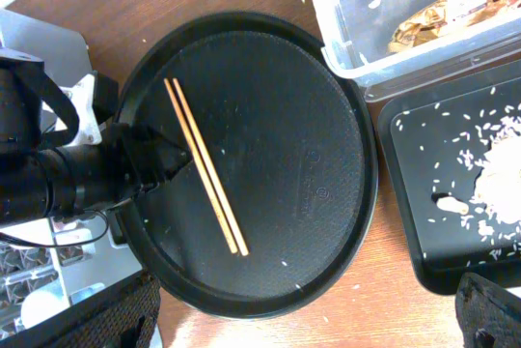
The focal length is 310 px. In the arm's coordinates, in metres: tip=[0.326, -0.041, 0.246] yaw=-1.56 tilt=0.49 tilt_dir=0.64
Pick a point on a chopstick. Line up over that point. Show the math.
Chopstick: pixel (203, 172)
Going straight down, the gripper lands at: (375, 200)
Error right in the picture ≈ -0.217 m
Error up in the picture ≈ 0.024 m
Picture right, in the arm's axes = (cos(yaw), sin(yaw)) = (cos(-1.56), sin(-1.56)) = (0.011, -1.000)
Picture up, in the arm's axes = (-sin(yaw), cos(yaw)) = (1.000, 0.011)
Move = error right × picture right + error up × picture up = -0.217 × (0.011, -1.000) + 0.024 × (1.000, 0.011) = (0.022, 0.217) m
Target = tip + move = (0.326, -0.041) + (0.022, 0.217) = (0.348, 0.176) m
Distance to move = √(0.022² + 0.217²) = 0.218 m
Lined up before the move (within 0.02 m)? 0.218 ≥ 0.02, so no
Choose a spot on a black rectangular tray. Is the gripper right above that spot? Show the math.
Black rectangular tray: pixel (445, 246)
Going straight down, the gripper lands at: (375, 200)
Error right in the picture ≈ 0.070 m
Error up in the picture ≈ -0.046 m
Picture right, in the arm's axes = (cos(yaw), sin(yaw)) = (cos(-1.56), sin(-1.56)) = (0.011, -1.000)
Picture up, in the arm's axes = (-sin(yaw), cos(yaw)) = (1.000, 0.011)
Move = error right × picture right + error up × picture up = 0.070 × (0.011, -1.000) + (-0.046) × (1.000, 0.011) = (-0.045, -0.071) m
Target = tip + move = (0.326, -0.041) + (-0.045, -0.071) = (0.281, -0.112) m
Distance to move = √((-0.045)² + (-0.071)²) = 0.084 m
Lined up (within 0.02 m)? 0.084 ≥ 0.02, so no
